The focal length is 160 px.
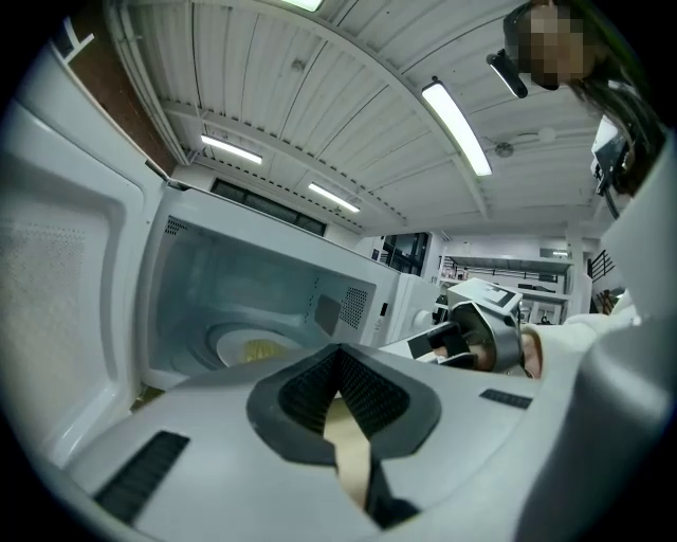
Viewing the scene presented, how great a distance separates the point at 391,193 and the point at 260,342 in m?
3.558

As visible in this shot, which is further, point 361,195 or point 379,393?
point 361,195

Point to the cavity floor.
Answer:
(195, 361)

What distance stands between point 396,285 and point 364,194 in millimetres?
3534

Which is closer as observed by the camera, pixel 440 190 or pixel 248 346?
pixel 248 346

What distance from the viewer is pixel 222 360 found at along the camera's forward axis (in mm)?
173

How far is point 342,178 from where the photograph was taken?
302.7 centimetres

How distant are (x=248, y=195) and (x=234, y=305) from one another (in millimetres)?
4632

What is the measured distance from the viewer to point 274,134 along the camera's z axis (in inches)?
86.20

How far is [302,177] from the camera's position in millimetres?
3329

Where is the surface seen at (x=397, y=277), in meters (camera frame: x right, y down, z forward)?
(0.105, 0.014, 0.275)

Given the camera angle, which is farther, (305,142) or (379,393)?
(305,142)

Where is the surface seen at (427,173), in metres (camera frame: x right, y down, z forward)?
(1.455, -1.573, 2.158)

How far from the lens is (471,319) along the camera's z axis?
11.3cm

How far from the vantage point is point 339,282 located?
358 millimetres

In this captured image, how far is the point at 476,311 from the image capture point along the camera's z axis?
0.357 ft

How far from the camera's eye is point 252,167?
128.52 inches

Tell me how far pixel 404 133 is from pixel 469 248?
219.8 cm
